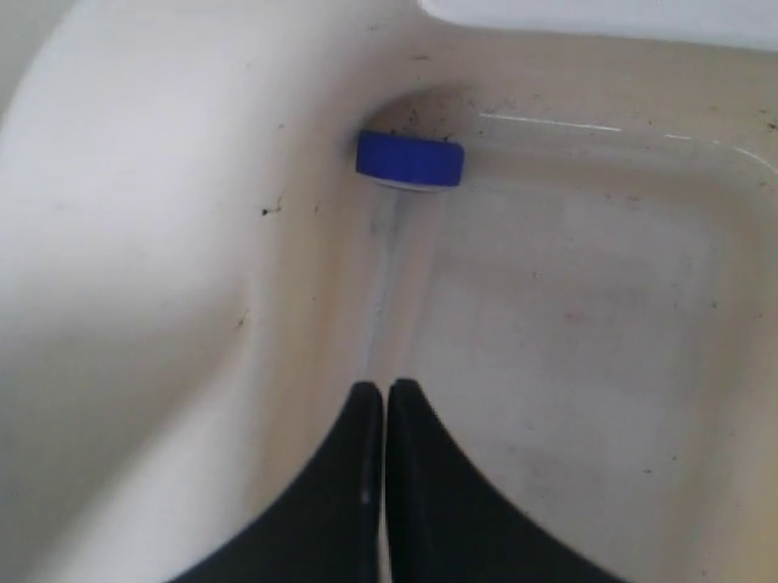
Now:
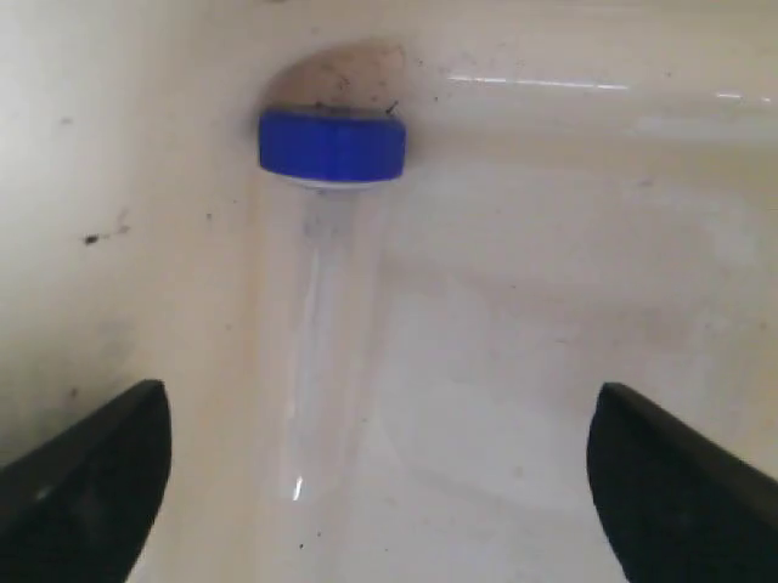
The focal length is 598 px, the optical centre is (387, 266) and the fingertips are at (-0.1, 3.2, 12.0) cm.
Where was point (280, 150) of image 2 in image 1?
[375, 159]
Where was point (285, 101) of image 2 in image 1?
[372, 128]
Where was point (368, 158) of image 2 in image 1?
[438, 169]
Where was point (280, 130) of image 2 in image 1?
[376, 145]
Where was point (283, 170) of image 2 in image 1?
[375, 174]
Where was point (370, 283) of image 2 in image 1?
[424, 268]
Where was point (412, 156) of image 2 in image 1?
[464, 172]
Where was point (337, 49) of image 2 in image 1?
[416, 91]
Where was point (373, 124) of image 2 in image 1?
[442, 145]
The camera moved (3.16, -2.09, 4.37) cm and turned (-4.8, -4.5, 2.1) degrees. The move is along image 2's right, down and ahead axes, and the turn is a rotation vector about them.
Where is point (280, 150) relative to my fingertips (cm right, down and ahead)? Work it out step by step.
Match in image 1: (375, 159)
Lens distortion: small
Without the rotation = (375, 159) rotated by (4.8, 4.5, -2.1) degrees = (417, 106)
Shift in x = 417 − 280 = 137 px
Pixels from centre = 417 − 387 = 30 px
Depth = (focal length × move right − pixels from centre × move ahead) ÷ shift = (598 × 3.16 − 30 × 4.37) ÷ 137 = (1889.68 − 131.1) ÷ 137 = 1758.58 ÷ 137 = 12.8 cm
Right of the camera = (x − centre x) × depth ÷ focal length = (280 − 387) × 12.8 ÷ 598 = -2.3 cm
Down from the camera = (y − centre y) × depth ÷ focal length = (150 − 266) × 12.8 ÷ 598 = -2.5 cm
From the fingertips = (right, down, depth) − fingertips = (-2.3, -2.5, 12.8) − (-0.1, 3.2, 12.0) = (-2.2, -5.7, 0.8) cm
Would closing now pinch that exact spot? no
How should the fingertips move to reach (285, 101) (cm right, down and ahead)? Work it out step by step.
Match in image 1: (372, 128)
Lens distortion: small
Without the rotation = (372, 128) rotated by (4.8, 4.5, -2.1) degrees = (413, 74)
Shift in x = 413 − 285 = 128 px
Pixels from centre = 413 − 387 = 26 px
Depth = (focal length × move right − pixels from centre × move ahead) ÷ shift = (598 × 3.16 − 26 × 4.37) ÷ 128 = (1889.68 − 113.62) ÷ 128 = 1776.06 ÷ 128 = 13.9 cm
Right of the camera = (x − centre x) × depth ÷ focal length = (285 − 387) × 13.9 ÷ 598 = -2.4 cm
Down from the camera = (y − centre y) × depth ÷ focal length = (101 − 266) × 13.9 ÷ 598 = -3.8 cm
From the fingertips = (right, down, depth) − fingertips = (-2.4, -3.8, 13.9) − (-0.1, 3.2, 12.0) = (-2.3, -7.0, 1.9) cm
Would closing now pinch that exact spot? no
